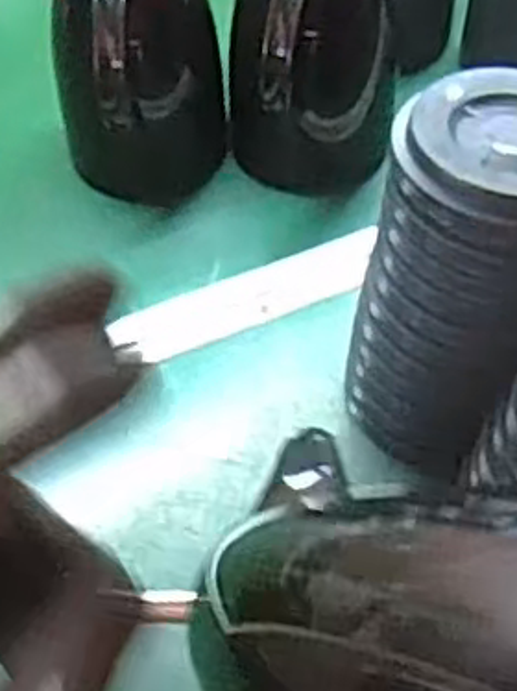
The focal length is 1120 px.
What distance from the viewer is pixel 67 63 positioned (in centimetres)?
82.2

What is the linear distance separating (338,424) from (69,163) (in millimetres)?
328

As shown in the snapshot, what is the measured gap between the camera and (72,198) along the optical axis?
914 millimetres

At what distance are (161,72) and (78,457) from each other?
29.1cm

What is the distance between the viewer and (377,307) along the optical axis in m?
0.688

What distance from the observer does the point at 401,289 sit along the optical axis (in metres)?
0.662

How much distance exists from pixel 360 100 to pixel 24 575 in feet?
2.130

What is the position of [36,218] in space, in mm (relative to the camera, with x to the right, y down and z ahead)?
(-187, -107, 931)

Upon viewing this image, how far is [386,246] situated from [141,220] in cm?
28.9

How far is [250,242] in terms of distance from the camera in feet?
2.930

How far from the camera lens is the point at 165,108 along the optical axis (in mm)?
836

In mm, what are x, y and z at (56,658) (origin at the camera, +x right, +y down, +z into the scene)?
(-41, 63, 223)

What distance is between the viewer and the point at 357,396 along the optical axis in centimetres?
74.5

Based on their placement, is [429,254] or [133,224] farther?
[133,224]

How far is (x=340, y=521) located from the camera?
0.381 meters

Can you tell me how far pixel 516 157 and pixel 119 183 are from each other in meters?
0.374

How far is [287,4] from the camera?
0.735 metres

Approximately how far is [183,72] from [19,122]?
361mm

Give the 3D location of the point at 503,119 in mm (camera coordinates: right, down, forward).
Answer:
(130, -122, 616)

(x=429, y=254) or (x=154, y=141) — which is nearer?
(x=429, y=254)
